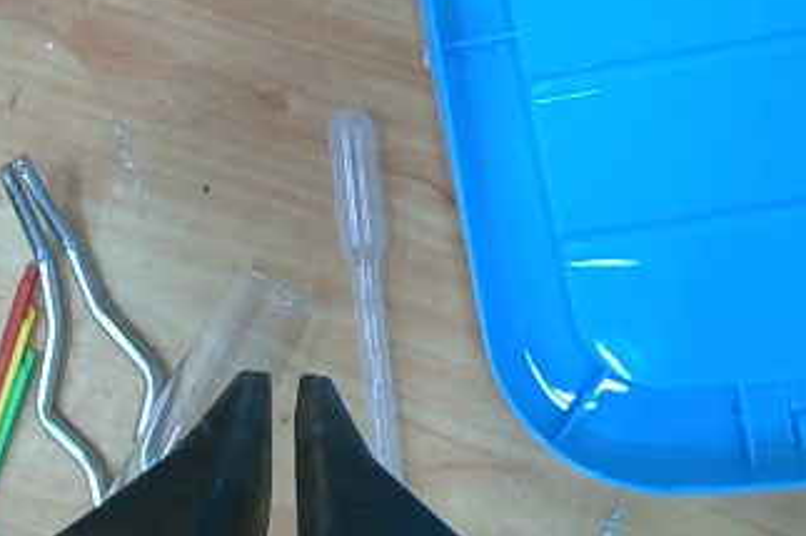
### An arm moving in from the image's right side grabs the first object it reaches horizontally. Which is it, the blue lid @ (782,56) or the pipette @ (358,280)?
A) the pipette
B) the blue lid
B)

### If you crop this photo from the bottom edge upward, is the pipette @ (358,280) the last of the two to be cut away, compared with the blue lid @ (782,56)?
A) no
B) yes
A)

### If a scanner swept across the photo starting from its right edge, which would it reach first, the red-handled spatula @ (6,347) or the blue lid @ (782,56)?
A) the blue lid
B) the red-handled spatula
A)

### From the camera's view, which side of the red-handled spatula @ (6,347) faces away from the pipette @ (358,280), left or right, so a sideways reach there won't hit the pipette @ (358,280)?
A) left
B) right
A)

